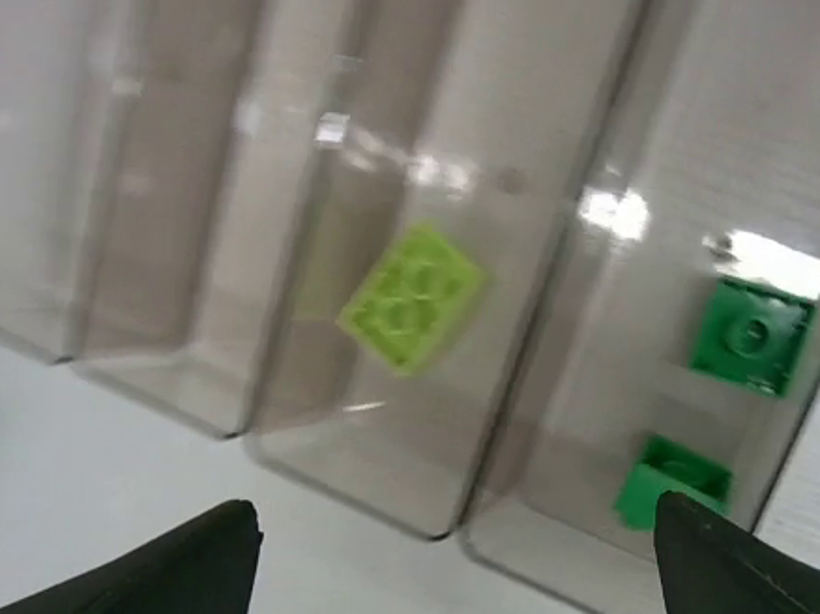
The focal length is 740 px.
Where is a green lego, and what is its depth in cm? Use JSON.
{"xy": [412, 300], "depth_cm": 26.0}
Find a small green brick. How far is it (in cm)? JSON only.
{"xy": [753, 326], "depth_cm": 22.9}
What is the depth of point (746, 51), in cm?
23.6
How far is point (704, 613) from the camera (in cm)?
11.6
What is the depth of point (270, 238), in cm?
30.0
